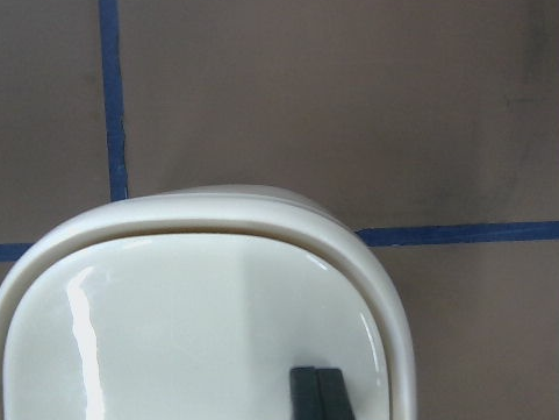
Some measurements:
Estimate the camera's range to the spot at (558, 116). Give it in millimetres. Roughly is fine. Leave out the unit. 270
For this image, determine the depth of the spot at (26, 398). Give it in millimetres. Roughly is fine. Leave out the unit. 166
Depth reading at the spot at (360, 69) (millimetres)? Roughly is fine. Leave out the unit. 270
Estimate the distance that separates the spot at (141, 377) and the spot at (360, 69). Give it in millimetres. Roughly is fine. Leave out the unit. 182
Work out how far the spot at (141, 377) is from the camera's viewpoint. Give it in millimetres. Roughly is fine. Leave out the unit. 163
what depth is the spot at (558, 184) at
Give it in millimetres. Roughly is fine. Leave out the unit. 274
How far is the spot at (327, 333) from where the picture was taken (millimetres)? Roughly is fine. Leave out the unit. 158
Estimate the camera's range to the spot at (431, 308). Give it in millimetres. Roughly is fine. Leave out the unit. 284
